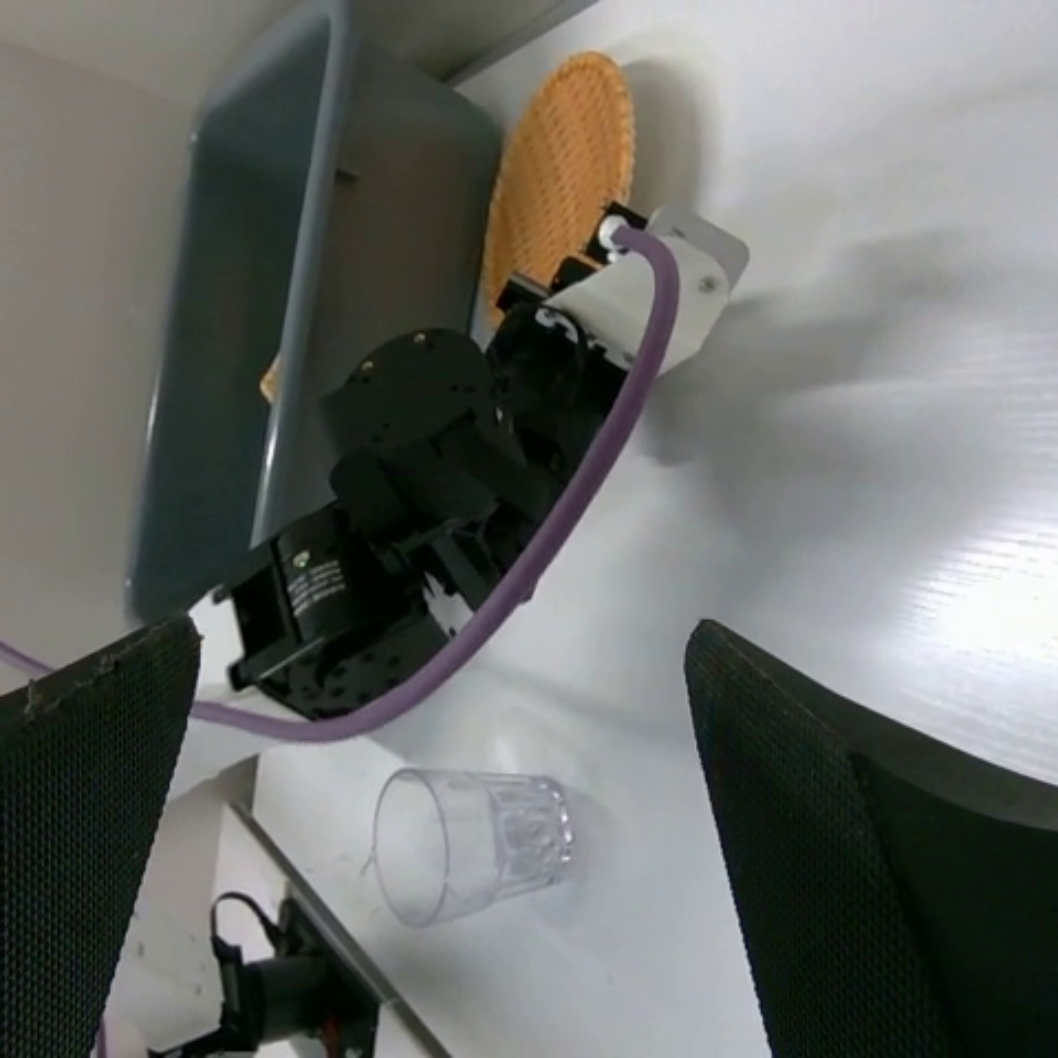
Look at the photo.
(1) From this vantage point, how far off is the cup? Write numbers in words.
Solution: Forty-five centimetres.
(2) Set the gripper width for the cup: how wide is it? Write numbers in words.
Solution: Seven centimetres.
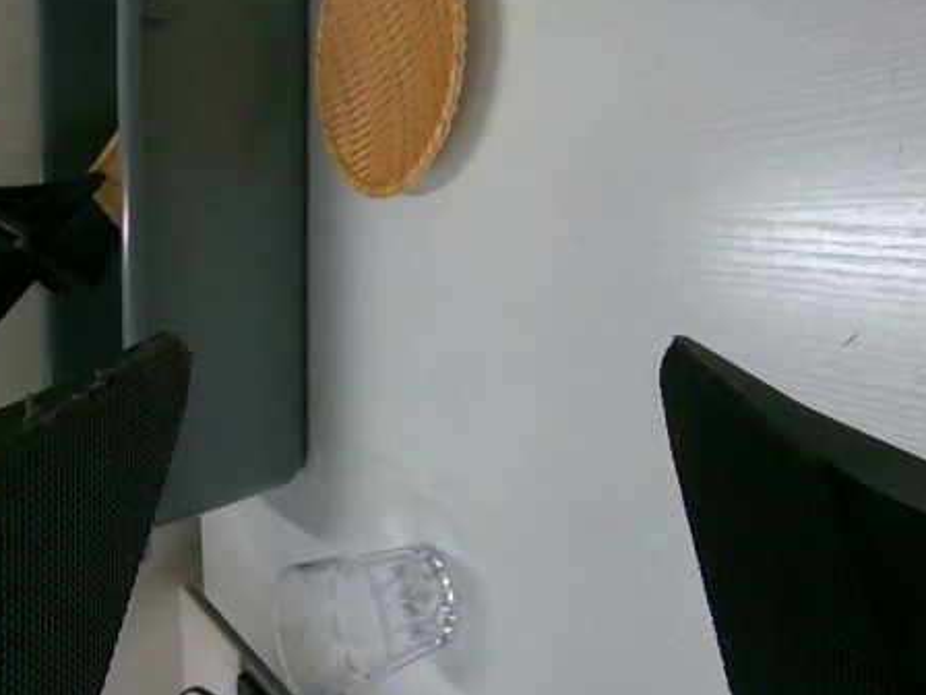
(3) From this vantage point, how far off is the cup? Write numbers in words.
Solution: Forty-eight centimetres.
